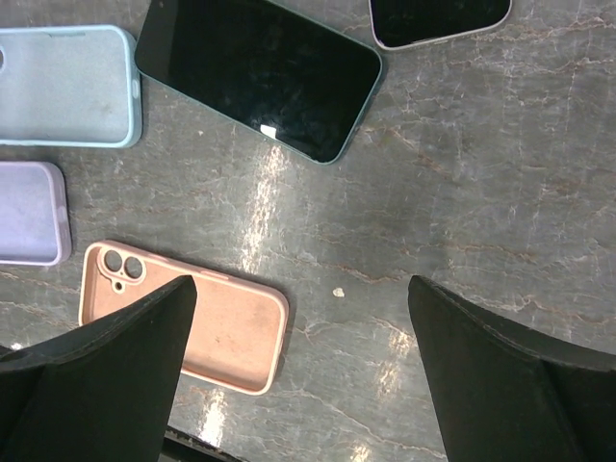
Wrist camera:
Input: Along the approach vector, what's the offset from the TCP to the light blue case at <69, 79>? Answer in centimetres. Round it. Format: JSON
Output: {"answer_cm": 17}
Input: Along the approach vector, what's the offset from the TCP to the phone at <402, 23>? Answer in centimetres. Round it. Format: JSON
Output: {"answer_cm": 14}
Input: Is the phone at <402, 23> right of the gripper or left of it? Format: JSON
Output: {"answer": "right"}
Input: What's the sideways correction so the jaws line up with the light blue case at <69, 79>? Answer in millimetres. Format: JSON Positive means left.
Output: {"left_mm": 160}
